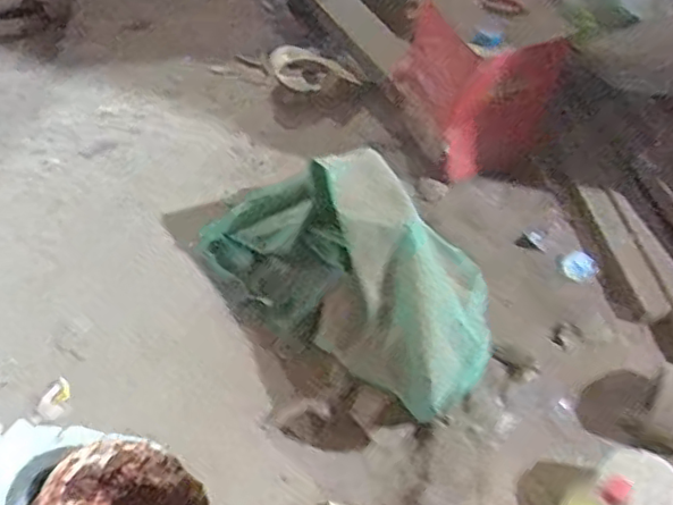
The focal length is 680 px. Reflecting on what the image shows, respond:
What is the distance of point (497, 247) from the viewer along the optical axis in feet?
4.618

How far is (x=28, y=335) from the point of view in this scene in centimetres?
137.0

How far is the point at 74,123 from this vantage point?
1739mm

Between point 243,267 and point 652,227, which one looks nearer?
point 652,227

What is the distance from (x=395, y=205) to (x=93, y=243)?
68.8 centimetres

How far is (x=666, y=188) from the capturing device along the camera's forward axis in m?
1.254

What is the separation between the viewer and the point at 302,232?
1423 millimetres

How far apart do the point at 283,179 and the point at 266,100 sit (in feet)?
1.216

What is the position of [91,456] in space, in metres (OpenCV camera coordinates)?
(-0.133, 0.111, 0.370)

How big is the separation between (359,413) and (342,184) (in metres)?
0.401

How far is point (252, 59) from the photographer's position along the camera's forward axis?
1940 millimetres

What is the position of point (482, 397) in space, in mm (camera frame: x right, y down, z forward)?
(254, 252, 1168)

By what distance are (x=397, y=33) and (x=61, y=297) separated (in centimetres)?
101.6

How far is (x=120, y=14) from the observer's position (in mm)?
2143

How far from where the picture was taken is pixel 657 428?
3.641ft

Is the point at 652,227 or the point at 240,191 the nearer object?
the point at 652,227

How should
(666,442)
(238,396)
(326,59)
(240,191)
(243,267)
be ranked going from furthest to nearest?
(326,59) → (240,191) → (243,267) → (238,396) → (666,442)

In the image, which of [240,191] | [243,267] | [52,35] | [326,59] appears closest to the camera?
[243,267]

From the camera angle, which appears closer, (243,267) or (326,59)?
(243,267)

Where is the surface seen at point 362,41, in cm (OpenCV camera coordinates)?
(7.0, -55.8, 182.7)

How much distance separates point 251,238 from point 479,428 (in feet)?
2.041

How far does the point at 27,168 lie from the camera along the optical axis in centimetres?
161.6

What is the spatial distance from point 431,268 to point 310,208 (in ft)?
1.140
